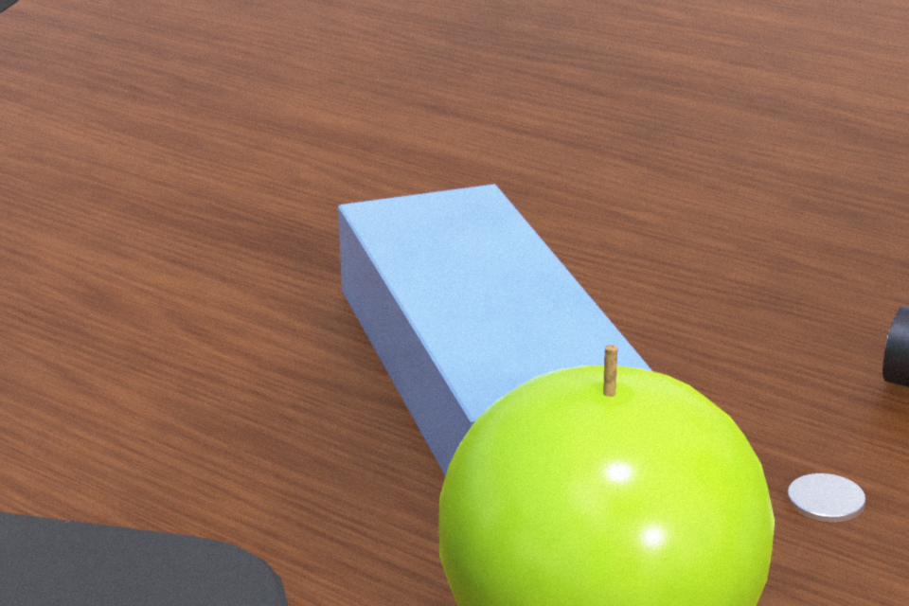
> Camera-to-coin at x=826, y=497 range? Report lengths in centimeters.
40.1
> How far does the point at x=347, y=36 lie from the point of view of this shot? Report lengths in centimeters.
71.6
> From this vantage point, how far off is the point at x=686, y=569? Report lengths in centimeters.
31.0
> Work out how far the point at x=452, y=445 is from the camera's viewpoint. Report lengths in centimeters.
40.3
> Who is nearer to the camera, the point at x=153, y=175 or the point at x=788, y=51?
point at x=153, y=175
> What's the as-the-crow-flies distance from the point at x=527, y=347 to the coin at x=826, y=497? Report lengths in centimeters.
8.0
